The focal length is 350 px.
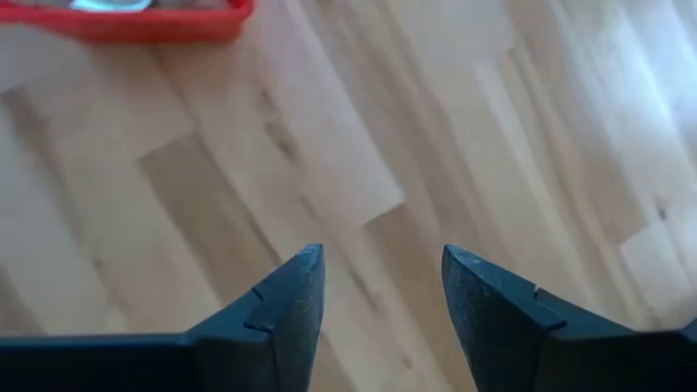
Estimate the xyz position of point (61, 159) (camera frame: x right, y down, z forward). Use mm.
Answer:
(-164, -22, 198)

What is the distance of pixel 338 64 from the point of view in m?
0.23

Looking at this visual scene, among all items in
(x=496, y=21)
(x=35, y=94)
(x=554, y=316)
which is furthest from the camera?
(x=496, y=21)

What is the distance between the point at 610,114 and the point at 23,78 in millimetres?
385

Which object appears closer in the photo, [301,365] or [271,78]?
[301,365]

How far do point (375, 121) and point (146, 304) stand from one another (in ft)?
0.58

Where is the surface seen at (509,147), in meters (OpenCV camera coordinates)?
(0.111, -0.036, 0.252)

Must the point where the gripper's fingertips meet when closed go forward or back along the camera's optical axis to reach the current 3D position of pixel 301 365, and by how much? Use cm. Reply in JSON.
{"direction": "back", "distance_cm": 3.1}

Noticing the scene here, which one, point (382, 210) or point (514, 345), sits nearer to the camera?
point (514, 345)

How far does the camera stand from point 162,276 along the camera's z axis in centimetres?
20.9

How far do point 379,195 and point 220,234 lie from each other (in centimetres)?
10.2

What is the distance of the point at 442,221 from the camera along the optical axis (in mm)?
243

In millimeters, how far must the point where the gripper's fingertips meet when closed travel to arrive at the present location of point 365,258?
125

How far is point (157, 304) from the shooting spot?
0.684 feet

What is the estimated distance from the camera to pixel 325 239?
0.23 metres

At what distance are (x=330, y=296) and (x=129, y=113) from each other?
16.3 centimetres

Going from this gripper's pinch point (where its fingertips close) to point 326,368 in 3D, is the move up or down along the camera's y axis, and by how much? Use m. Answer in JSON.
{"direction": "down", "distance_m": 0.091}

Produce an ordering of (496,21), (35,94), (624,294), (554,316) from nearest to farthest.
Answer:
1. (554,316)
2. (35,94)
3. (496,21)
4. (624,294)

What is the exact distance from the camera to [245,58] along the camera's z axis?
0.22 meters

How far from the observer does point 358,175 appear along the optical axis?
23.1 centimetres

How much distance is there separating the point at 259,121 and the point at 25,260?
15.1 centimetres

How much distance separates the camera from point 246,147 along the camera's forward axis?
0.22 meters

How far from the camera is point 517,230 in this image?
254mm

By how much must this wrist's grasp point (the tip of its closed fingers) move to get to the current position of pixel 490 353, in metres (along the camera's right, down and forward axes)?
(0.019, 0.015, -0.032)

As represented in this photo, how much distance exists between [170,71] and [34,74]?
70 mm

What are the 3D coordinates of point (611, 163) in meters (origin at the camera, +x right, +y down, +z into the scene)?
(0.197, -0.026, 0.269)

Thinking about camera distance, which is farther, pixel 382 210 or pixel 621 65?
pixel 621 65
